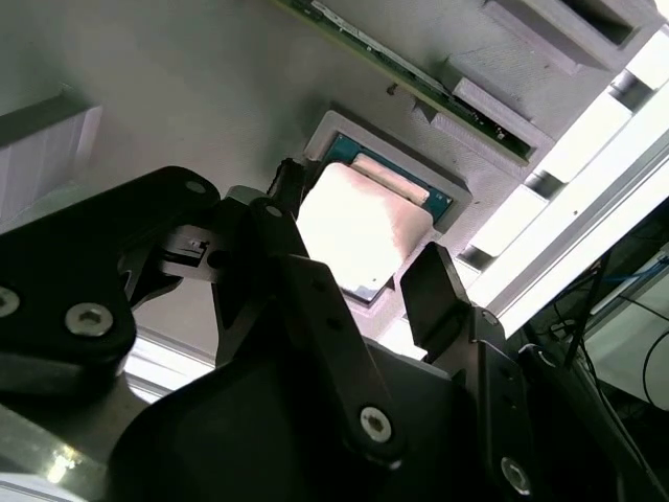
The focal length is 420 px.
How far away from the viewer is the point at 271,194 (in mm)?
132

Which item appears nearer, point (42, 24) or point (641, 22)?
point (641, 22)

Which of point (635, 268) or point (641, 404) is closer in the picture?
point (635, 268)

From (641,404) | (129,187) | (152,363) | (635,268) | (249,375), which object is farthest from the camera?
(641,404)

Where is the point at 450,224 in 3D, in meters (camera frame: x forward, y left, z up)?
(0.147, -0.041, 0.008)

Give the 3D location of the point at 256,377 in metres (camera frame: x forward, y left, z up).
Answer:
(0.072, 0.013, -0.023)

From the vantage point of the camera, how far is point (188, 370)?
0.726 ft

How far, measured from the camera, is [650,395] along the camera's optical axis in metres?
1.25

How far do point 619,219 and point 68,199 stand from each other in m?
0.22

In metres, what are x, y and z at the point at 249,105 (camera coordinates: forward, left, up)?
(0.140, 0.028, 0.048)

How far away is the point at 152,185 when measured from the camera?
10.0 centimetres

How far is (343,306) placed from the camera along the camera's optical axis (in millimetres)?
88

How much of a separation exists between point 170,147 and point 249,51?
0.04 metres

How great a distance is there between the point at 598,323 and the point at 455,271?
1.19 m

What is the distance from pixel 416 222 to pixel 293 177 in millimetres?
45

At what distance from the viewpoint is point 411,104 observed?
137mm

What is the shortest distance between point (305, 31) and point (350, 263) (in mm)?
78

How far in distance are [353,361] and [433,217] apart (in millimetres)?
83

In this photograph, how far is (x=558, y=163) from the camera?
15.4 centimetres

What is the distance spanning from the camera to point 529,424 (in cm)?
8.3

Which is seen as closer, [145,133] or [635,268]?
[145,133]

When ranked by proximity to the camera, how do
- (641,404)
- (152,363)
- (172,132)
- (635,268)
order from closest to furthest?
(172,132), (152,363), (635,268), (641,404)

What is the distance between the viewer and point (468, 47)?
0.13 m
